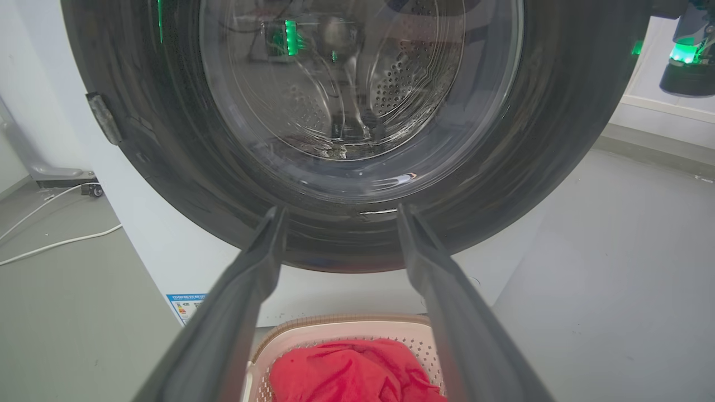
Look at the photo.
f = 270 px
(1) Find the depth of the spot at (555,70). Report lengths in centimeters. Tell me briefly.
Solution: From the lens, the spot at (555,70) is about 25 cm away.
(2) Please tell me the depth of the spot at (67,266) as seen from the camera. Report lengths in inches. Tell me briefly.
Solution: Along the camera's viewing axis, the spot at (67,266) is 26 in out.
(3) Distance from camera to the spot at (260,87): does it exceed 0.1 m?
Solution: Yes
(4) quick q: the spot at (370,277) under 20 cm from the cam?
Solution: No
